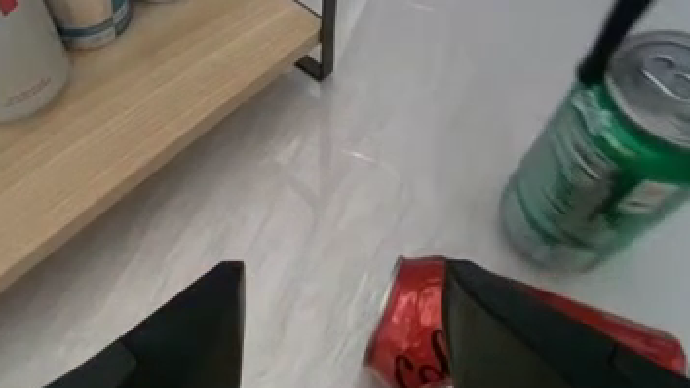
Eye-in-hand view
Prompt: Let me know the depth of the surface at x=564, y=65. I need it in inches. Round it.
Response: 17 inches

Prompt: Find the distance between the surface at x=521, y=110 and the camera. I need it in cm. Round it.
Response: 40 centimeters

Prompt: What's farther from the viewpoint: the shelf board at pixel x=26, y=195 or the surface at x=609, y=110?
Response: The shelf board at pixel x=26, y=195

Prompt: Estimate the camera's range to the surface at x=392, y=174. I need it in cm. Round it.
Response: 37 centimeters

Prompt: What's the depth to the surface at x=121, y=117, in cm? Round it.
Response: 33 centimeters

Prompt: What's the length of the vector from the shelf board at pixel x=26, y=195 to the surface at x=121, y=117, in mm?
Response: 64 millimeters

